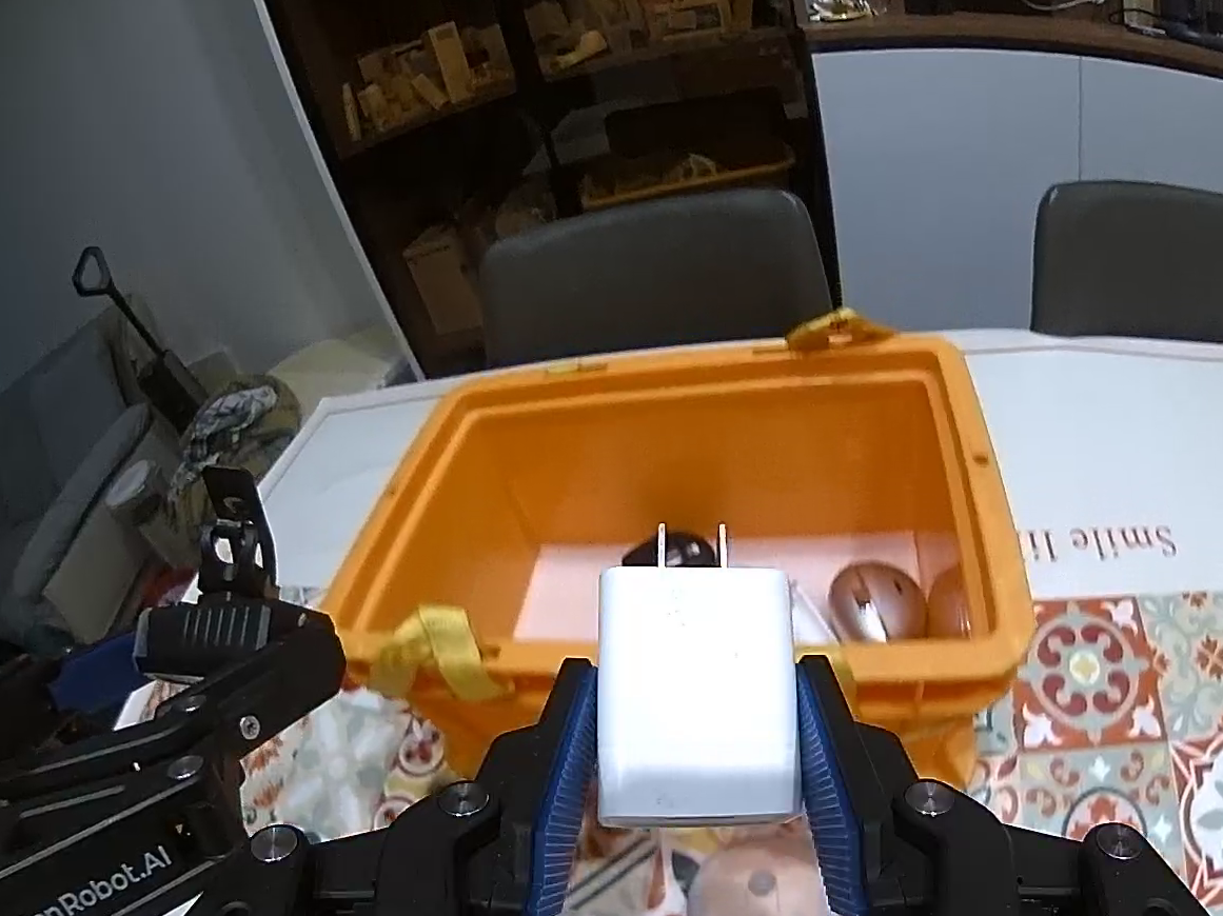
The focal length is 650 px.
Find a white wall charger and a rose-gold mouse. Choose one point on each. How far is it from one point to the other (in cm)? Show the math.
White wall charger: pixel (697, 694), depth ≈ 11.0 cm
Rose-gold mouse: pixel (875, 604), depth ≈ 33.1 cm
Difference in the image plane ≈ 9.7 cm
Depth difference = 33.1 - 11.0 = 22.1 cm
Total distance = √(difference in the image plane² + depth difference²) = √(9.7² + 22.1²) = 24.1 cm
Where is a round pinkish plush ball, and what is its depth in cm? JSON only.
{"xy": [758, 910], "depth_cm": 24.3}
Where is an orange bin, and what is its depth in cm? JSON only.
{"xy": [895, 397], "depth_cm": 32.4}
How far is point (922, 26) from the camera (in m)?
0.662
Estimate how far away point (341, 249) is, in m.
1.396
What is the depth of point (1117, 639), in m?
0.322
